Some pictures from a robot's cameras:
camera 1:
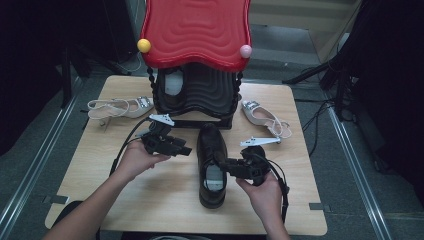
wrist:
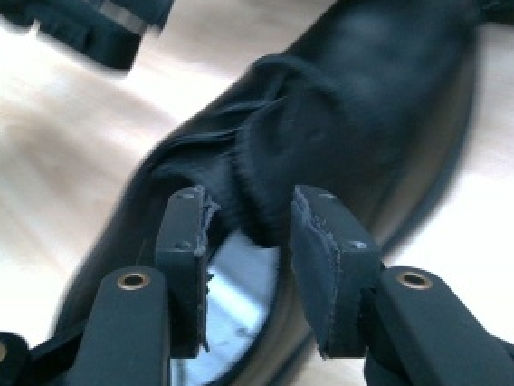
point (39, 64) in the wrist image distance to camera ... 363 millimeters
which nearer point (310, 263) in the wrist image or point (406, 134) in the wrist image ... point (310, 263) in the wrist image
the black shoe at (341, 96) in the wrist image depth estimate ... 151 millimeters
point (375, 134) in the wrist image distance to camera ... 159 millimeters
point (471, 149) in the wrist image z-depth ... 213 millimeters
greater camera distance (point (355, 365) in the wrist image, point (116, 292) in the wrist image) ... point (355, 365) in the wrist image
